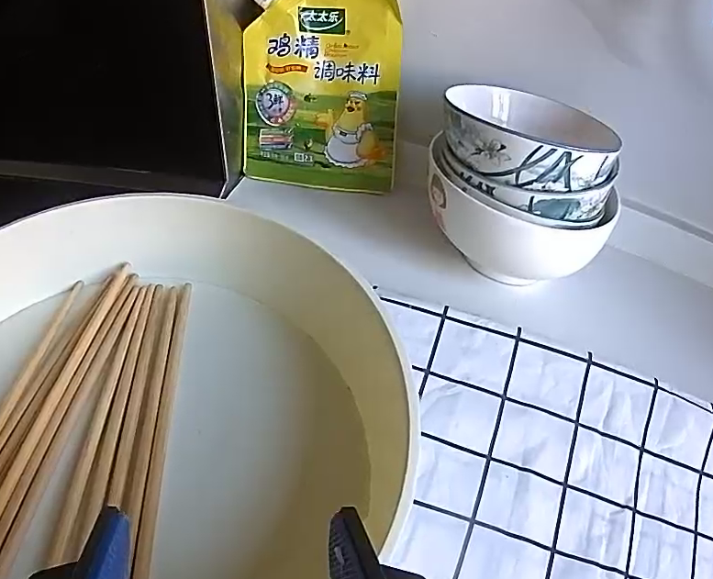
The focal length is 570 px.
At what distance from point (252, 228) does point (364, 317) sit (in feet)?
0.270

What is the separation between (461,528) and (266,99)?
0.343 m

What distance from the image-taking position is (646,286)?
0.417 metres

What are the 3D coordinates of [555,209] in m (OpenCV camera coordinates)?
(0.119, -0.050, 0.319)

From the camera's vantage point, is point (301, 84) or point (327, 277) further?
point (301, 84)

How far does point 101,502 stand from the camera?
219mm

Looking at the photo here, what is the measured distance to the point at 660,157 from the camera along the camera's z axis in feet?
1.304

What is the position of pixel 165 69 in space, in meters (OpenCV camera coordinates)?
(-0.131, -0.169, 0.382)

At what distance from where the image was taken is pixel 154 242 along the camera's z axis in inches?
12.45

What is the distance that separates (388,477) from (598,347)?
0.217 meters

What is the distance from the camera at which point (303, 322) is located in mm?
305

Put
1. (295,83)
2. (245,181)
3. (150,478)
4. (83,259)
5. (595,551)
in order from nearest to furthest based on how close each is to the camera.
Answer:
(150,478)
(595,551)
(83,259)
(295,83)
(245,181)

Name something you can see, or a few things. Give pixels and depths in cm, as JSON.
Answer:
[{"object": "round cream plate", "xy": [391, 395], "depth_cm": 23.4}, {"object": "yellow seasoning pouch", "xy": [320, 92], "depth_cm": 42.9}, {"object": "checked cloth", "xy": [639, 503], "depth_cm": 27.4}]

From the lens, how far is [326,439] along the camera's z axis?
0.261 meters

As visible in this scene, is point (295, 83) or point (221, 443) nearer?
point (221, 443)

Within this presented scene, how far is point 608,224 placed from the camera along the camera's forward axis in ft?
1.093

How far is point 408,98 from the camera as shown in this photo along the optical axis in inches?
16.97

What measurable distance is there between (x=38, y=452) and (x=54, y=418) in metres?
0.021
